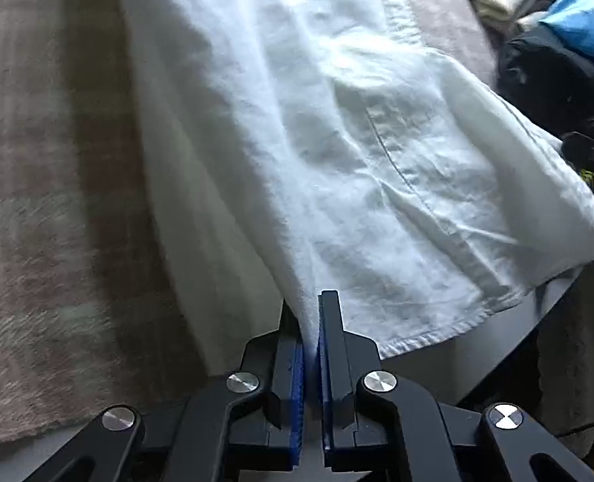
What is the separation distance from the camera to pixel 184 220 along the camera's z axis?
142mm

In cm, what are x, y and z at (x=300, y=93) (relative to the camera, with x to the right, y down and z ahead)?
(0.2, -6.8, 17.7)

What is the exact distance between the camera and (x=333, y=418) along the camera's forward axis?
0.079 metres

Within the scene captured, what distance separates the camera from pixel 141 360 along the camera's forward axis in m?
0.141

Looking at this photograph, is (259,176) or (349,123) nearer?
(259,176)

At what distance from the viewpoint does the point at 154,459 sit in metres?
0.072

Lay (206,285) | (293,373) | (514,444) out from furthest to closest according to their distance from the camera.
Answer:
1. (206,285)
2. (293,373)
3. (514,444)

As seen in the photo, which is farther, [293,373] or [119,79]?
[119,79]

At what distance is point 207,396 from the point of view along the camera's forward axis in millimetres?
80

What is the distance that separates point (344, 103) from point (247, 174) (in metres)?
0.098

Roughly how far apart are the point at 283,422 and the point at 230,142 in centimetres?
7.3

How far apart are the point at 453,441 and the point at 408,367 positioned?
0.137 metres

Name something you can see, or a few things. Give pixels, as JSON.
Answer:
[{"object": "white shirt", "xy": [267, 28]}]

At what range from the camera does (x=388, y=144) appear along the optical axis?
0.604ft

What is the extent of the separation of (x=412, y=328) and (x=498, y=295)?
1.91 inches

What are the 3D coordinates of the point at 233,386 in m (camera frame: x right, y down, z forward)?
(-0.014, 0.032, 0.083)

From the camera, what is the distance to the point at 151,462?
0.072 m

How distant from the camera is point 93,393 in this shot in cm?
12.9
